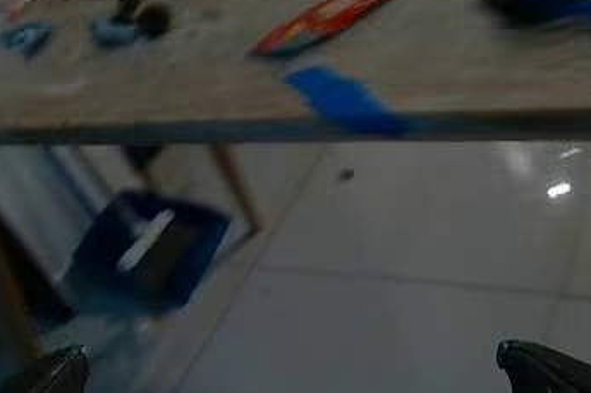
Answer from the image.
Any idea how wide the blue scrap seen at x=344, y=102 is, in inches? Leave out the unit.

0.8

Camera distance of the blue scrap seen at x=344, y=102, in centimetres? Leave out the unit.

28.2

